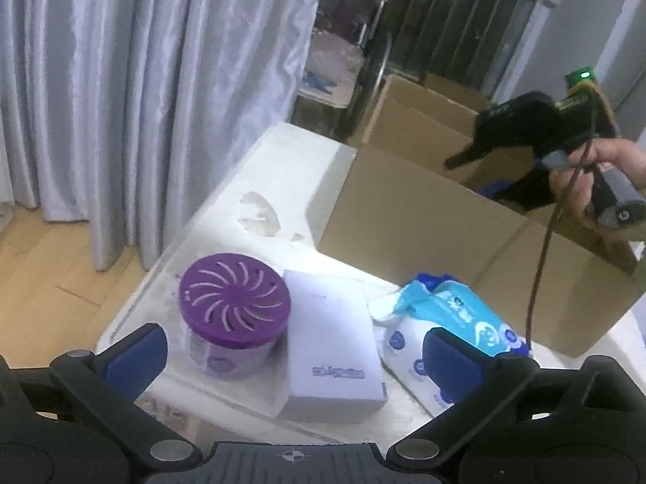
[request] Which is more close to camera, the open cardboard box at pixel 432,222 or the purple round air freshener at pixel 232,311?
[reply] purple round air freshener
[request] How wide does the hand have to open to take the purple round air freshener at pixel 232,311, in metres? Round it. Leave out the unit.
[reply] 0.06
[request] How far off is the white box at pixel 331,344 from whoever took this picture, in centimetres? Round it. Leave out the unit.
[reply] 23
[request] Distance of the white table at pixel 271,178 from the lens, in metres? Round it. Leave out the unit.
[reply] 0.40
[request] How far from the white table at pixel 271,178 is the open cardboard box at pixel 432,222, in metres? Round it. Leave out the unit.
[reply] 0.17
